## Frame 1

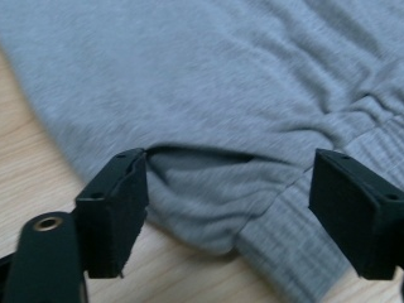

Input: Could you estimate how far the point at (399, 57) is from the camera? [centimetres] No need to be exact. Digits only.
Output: 22
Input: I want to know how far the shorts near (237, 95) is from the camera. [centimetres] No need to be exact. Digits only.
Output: 19
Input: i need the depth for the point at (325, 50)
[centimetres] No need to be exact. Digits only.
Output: 22
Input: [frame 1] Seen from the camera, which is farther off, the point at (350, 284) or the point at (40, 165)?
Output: point at (40, 165)
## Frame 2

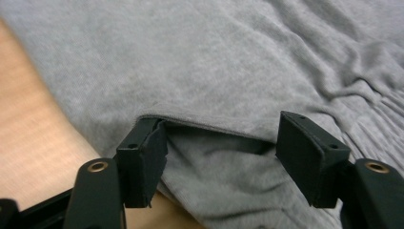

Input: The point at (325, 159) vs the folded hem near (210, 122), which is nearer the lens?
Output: point at (325, 159)
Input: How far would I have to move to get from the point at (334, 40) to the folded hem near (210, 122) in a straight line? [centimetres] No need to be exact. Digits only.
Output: 16
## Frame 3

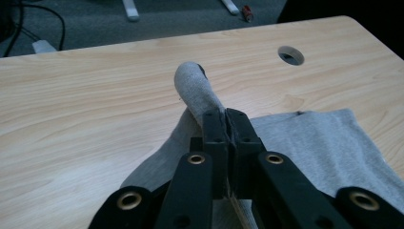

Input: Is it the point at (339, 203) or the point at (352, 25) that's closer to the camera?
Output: point at (339, 203)
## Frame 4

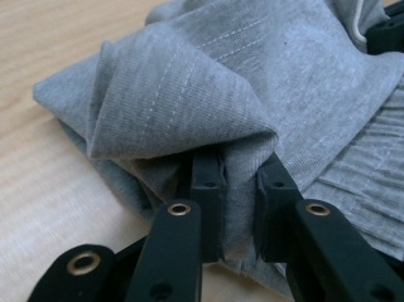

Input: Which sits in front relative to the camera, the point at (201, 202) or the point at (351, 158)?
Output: point at (201, 202)
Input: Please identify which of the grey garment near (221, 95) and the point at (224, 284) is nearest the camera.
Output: grey garment near (221, 95)
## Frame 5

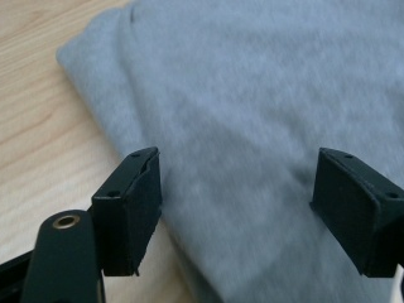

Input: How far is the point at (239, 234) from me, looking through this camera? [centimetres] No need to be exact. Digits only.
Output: 10
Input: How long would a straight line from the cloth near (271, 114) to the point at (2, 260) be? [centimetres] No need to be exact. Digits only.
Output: 14
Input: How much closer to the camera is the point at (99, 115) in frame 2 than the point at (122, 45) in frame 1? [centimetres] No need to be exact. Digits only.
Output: 10
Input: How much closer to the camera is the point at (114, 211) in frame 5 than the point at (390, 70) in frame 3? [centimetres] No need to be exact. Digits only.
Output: 33
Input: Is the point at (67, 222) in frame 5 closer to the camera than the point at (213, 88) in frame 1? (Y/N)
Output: Y
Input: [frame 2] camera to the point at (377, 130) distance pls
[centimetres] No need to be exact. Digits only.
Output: 15
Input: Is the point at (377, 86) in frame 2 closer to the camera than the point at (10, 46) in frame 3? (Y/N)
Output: Y
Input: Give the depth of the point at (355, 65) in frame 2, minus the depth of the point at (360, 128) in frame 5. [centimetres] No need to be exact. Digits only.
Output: 5
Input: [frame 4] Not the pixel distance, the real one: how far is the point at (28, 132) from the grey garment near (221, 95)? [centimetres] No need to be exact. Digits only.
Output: 10
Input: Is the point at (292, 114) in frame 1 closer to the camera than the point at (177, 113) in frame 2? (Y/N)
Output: N
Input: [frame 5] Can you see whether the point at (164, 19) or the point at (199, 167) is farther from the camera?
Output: point at (164, 19)
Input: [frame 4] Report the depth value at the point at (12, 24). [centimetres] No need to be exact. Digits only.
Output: 17
